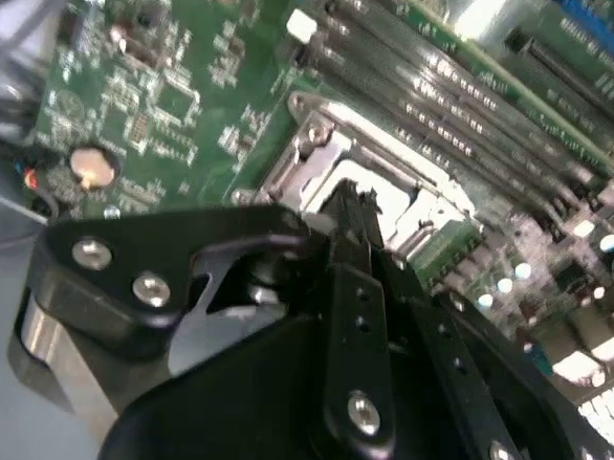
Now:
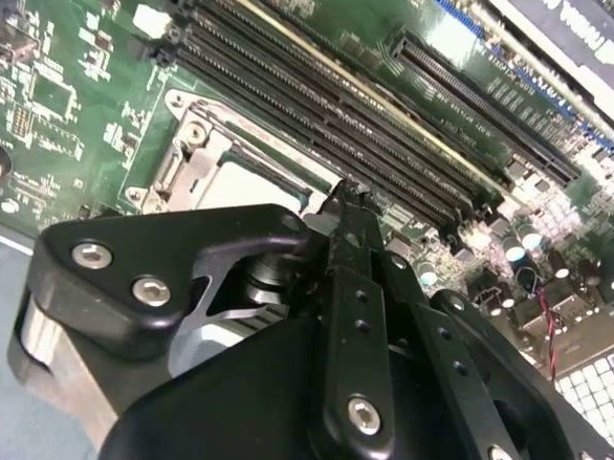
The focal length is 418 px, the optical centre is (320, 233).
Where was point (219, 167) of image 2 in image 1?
[336, 165]
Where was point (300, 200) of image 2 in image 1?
[409, 195]
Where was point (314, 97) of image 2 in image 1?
[434, 96]
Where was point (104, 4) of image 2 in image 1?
[243, 13]
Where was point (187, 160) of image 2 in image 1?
[303, 160]
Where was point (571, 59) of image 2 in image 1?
out of view
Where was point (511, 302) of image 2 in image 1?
[602, 290]
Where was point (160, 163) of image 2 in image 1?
[274, 164]
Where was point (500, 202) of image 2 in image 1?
[599, 191]
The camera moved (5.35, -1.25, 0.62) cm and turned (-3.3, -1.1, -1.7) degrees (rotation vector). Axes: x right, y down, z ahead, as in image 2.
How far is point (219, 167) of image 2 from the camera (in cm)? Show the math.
In image 1: (336, 165)
Lens distortion: small
Corrected for the turn = (336, 165) rotated by (3.3, 1.1, 1.7) degrees = (347, 141)
Parallax in x = 347 - 219 = 128 px
Pixels from centre = 347 - 320 = 27 px
Depth = (focal length · move right - pixels from centre · move ahead) / parallax = (418 · 5.35 - 27 · 0.62) / 128 = (2236.3 - 16.74) / 128 = 2219.56 / 128 = 17.3 cm
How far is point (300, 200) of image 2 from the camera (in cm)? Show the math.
In image 1: (409, 195)
Lens distortion: small
Corrected for the turn = (409, 195) rotated by (3.3, 1.1, 1.7) degrees = (420, 173)
Parallax in x = 420 - 300 = 120 px
Pixels from centre = 420 - 320 = 100 px
Depth = (focal length · move right - pixels from centre · move ahead) / parallax = (418 · 5.35 - 100 · 0.62) / 120 = (2236.3 - 62) / 120 = 2174.3 / 120 = 18.1 cm
